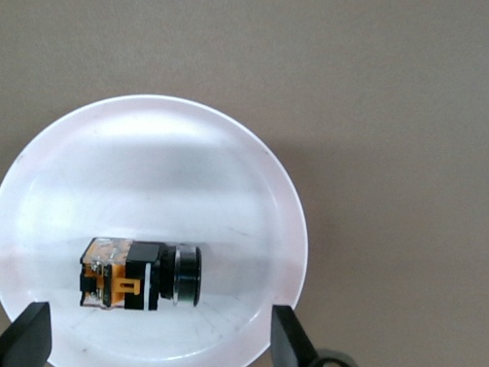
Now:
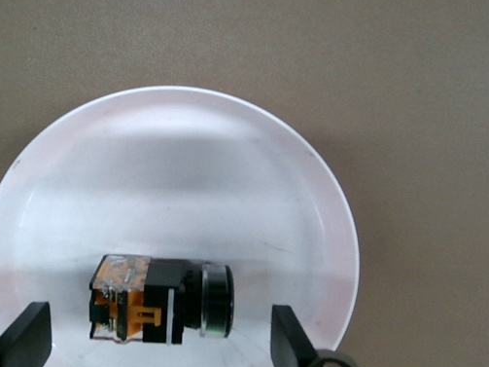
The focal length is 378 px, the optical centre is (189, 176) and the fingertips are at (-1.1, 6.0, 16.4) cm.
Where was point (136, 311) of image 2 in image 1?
[119, 282]
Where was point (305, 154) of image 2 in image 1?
[264, 155]
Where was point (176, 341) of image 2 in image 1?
[152, 308]
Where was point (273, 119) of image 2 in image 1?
[236, 124]
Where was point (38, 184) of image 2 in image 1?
[37, 177]
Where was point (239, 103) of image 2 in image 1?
[208, 111]
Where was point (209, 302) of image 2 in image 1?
[180, 276]
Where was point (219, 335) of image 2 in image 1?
[188, 304]
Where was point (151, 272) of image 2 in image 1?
[133, 250]
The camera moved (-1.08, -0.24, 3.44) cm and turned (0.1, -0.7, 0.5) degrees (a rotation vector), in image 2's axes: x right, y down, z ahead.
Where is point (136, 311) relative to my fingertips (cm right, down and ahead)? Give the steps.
Match in image 1: (119, 282)
Lens distortion: small
Without the rotation = (119, 282) rotated by (-0.1, 0.7, -0.5) degrees = (125, 283)
Shift in y = 283 − 311 = -28 px
Pixels from centre = 283 − 176 = 107 px
Depth = (focal length × move down − pixels from centre × move ahead) / shift = (378 × (-0.24) − 107 × 3.44) / (-28) = (-90.72 − 368.08) / (-28) = -458.8 / (-28) = 16.4 cm
Right of the camera = (x − centre x) × depth / focal length = (136 − 189) × 16.4 / 378 = -2.3 cm
Down from the camera = (y − centre y) × depth / focal length = (311 − 176) × 16.4 / 378 = 5.9 cm
Offset = (right, down, depth) − fingertips = (-2.3, 5.9, 16.4) − (-1.1, 6.0, 16.4) = (-1.2, -0.1, 0.0) cm
Between the fingers? yes
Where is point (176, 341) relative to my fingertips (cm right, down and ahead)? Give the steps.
Match in image 1: (152, 308)
Lens distortion: small
Without the rotation = (152, 308) rotated by (-0.1, 0.7, -0.5) degrees = (158, 309)
Shift in y = 309 − 341 = -32 px
Pixels from centre = 309 − 176 = 133 px
Depth = (focal length × move down − pixels from centre × move ahead) / shift = (378 × (-0.24) − 133 × 3.44) / (-32) = (-90.72 − 457.52) / (-32) = -548.24 / (-32) = 17.1 cm
Right of the camera = (x − centre x) × depth / focal length = (176 − 189) × 17.1 / 378 = -0.6 cm
Down from the camera = (y − centre y) × depth / focal length = (341 − 176) × 17.1 / 378 = 7.5 cm
Offset = (right, down, depth) − fingertips = (-0.6, 7.5, 17.1) − (-1.1, 6.0, 16.4) = (0.5, 1.5, 0.7) cm
Between the fingers? maybe
